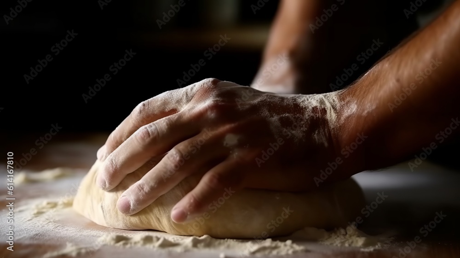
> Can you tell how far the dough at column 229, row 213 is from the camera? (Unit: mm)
440 millimeters
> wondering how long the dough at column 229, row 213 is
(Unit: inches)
8.1 inches
